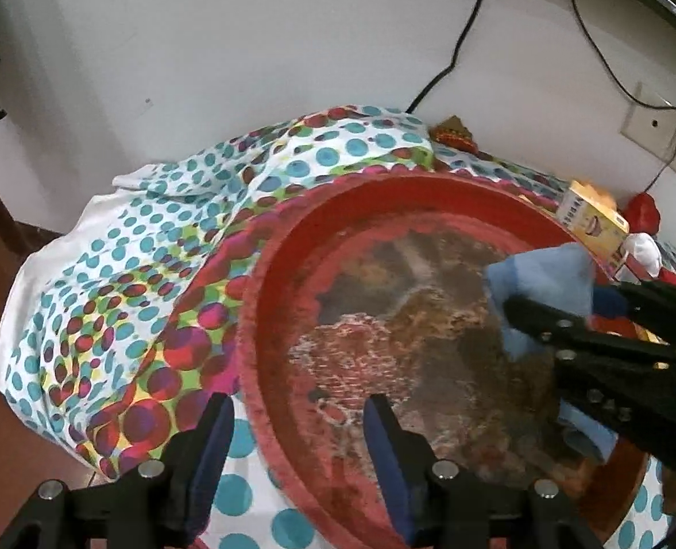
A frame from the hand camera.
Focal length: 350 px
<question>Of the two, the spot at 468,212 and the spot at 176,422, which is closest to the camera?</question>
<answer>The spot at 176,422 is closer to the camera.</answer>
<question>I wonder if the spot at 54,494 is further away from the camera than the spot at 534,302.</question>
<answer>No</answer>
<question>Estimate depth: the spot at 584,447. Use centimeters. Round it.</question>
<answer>The depth is 18 cm.</answer>
